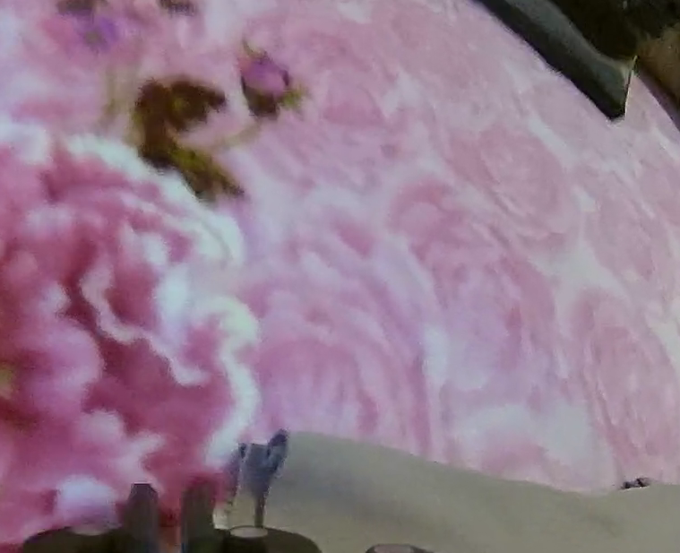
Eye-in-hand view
Please tell me whether the surface at column 677, row 541 or the surface at column 498, row 468 is farther from the camera. Return JSON.
Answer:
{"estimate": "surface at column 677, row 541"}
Based on this photo, what's the distance between the surface at column 264, row 271 and the surface at column 480, row 34, in metres? Return JSON.
Answer:
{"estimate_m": 0.363}
Say the depth of the surface at column 264, row 271. (Unit: metres) Return JSON.
Answer:
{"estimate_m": 0.232}
Hey, which is nearer the camera, the surface at column 176, row 78 or the surface at column 480, row 34? Return JSON.
Answer:
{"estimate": "surface at column 176, row 78"}
Is distance camera to the surface at column 538, row 507 smaller than 0.1 meters? Return JSON.
Answer:
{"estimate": false}
What is the distance between the camera and the surface at column 573, row 77, in metres? Return JSON.
Answer:
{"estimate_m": 0.559}
